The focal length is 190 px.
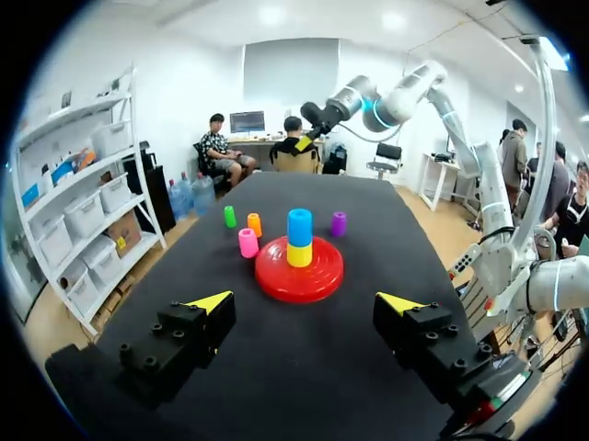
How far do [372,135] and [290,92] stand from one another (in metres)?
1.537

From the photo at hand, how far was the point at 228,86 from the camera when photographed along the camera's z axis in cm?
249.0

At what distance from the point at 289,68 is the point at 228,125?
4.690ft

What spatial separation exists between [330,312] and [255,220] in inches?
10.70

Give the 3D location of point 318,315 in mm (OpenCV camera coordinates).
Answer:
(24, 146, 285)

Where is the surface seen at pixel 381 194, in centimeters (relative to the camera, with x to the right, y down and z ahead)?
(31.7, -12.4, 74.1)

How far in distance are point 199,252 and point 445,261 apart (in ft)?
5.867

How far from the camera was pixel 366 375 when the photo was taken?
191mm

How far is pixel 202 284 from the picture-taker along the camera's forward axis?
32.6 centimetres

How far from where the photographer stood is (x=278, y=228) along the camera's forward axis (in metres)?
0.512

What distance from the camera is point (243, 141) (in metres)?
2.548

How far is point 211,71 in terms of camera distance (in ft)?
6.483

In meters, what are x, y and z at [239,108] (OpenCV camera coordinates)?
(-1.157, -2.099, 2.927)

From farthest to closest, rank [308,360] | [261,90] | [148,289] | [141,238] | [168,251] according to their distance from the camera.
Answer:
[261,90] → [141,238] → [168,251] → [148,289] → [308,360]

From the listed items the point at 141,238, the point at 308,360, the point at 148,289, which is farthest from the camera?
the point at 141,238

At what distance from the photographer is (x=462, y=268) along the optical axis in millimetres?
442

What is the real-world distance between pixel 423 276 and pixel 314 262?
24.2cm

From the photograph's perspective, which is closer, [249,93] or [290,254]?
[290,254]

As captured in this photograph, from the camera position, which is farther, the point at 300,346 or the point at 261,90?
the point at 261,90

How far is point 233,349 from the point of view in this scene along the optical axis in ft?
0.729

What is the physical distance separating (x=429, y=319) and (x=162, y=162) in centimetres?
251.3

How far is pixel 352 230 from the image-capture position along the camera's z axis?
509 mm

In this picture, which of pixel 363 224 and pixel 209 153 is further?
pixel 209 153
